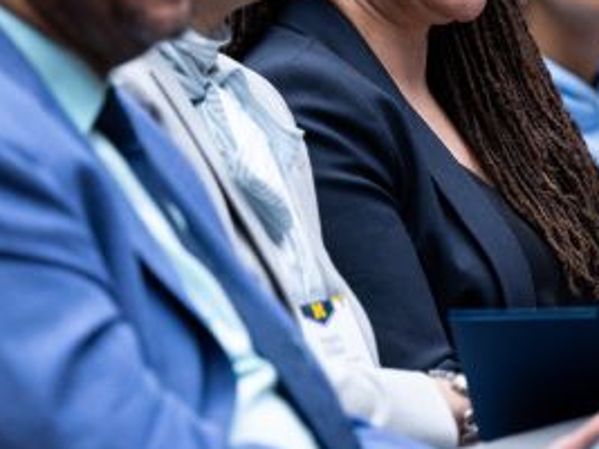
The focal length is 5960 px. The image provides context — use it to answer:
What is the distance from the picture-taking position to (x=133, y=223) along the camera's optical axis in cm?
562

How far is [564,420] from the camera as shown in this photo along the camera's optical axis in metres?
6.47

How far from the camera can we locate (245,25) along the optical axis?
27.0ft

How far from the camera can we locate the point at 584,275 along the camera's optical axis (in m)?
8.05

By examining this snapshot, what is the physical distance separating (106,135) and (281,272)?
0.68 meters

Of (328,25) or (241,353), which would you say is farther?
(328,25)

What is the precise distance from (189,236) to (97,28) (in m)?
0.39

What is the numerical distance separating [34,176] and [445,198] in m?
2.55

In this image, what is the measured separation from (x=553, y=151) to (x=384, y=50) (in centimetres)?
34

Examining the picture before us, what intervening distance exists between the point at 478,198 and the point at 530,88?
2.16 ft

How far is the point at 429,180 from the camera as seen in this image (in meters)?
7.79

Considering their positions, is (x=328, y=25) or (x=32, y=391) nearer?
(x=32, y=391)

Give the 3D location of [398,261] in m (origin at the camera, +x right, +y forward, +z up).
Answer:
(0.12, 7.45, -0.05)

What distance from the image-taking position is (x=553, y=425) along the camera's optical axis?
21.2 feet

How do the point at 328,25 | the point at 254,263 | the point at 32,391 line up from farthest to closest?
1. the point at 328,25
2. the point at 254,263
3. the point at 32,391

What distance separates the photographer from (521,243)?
8015 mm

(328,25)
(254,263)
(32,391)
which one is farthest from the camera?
(328,25)

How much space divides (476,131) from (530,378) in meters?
2.01

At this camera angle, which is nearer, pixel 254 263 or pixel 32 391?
pixel 32 391

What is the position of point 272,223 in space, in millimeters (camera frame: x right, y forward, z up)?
(-31, 6797, 1)

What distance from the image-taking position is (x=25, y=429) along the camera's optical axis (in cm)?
520

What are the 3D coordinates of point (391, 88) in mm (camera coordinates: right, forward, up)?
(124, 8068, 184)

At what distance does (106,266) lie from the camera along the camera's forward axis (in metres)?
5.51
